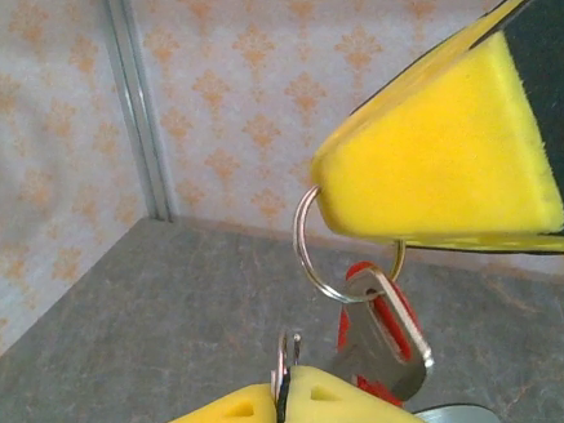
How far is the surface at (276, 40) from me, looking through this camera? Roughly 66.3 centimeters
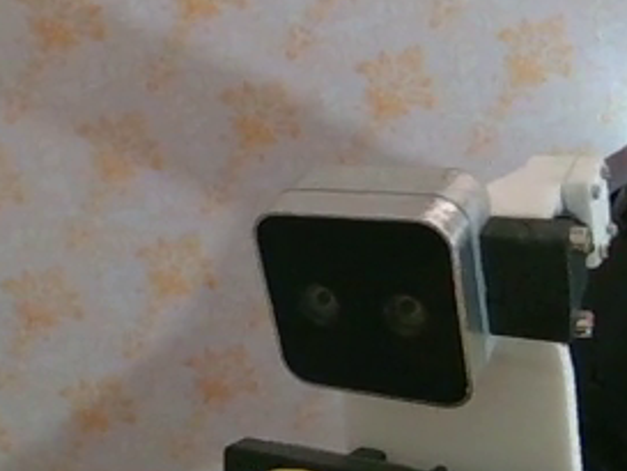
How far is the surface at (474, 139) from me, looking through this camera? Roughly 62.7 centimeters
